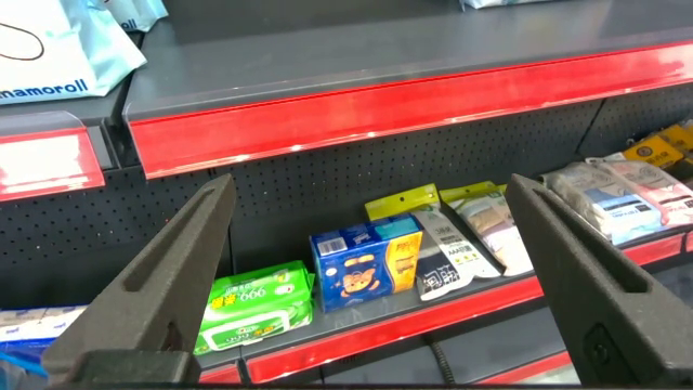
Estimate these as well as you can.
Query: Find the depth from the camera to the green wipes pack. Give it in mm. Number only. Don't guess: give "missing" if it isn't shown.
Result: 485
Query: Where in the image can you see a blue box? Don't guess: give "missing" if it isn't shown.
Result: (366, 260)
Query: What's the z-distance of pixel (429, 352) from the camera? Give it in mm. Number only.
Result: 920
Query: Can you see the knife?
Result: No.
